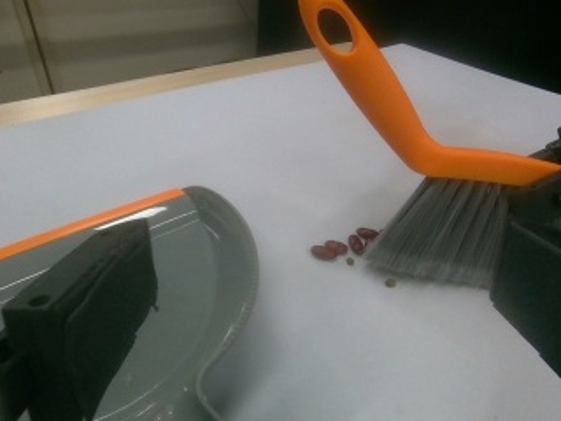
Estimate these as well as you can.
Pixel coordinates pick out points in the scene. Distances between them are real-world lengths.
What distance is there between point (365, 356) and point (549, 279)? Reply in plain English. The segment joining point (365, 356) and point (549, 279) has a length of 0.132 metres.
In terms of distance to the camera, which is greater: point (549, 279) or point (270, 281)? Reply in plain English. Between point (549, 279) and point (270, 281), the greater distance from the camera belongs to point (270, 281).
How far is point (293, 100) beyond point (221, 290) as seen from the camera? Reply in plain English. Along the depth axis, point (293, 100) lies beyond point (221, 290) by 0.217 metres.
Please estimate how far point (293, 100) lies from point (270, 281). Reply in plain English. The distance separating point (293, 100) and point (270, 281) is roughly 0.261 metres.
From point (509, 93), how far is point (430, 116)? Reply in plain English. A straight line from point (509, 93) to point (430, 116) would be 0.175 metres long.
